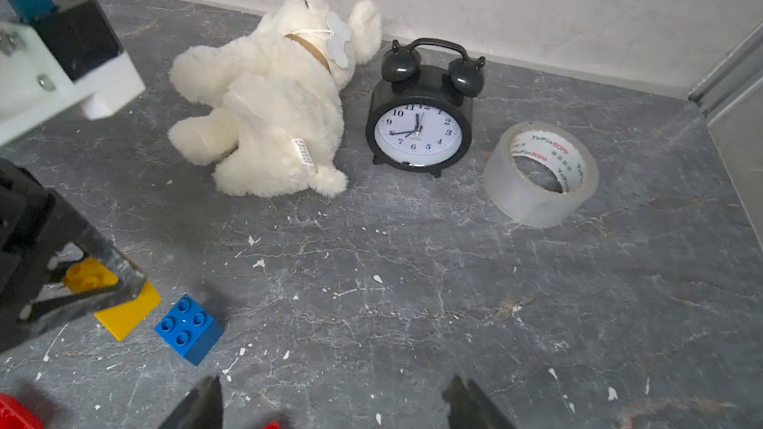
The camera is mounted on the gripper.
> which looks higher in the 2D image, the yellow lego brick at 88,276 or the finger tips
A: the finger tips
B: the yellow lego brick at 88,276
B
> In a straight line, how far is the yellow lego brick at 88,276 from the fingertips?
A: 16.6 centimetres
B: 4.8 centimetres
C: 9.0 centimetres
A
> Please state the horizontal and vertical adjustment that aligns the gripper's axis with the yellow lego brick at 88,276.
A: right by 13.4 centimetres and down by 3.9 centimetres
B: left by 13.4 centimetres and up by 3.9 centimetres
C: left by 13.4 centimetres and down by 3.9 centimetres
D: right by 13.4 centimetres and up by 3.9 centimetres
C
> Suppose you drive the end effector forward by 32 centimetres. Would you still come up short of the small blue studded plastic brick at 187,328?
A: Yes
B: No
B
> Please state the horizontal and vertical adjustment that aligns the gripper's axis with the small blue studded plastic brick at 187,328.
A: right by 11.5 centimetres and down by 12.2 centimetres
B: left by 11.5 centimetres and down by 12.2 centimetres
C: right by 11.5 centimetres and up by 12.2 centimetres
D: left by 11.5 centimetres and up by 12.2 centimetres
B
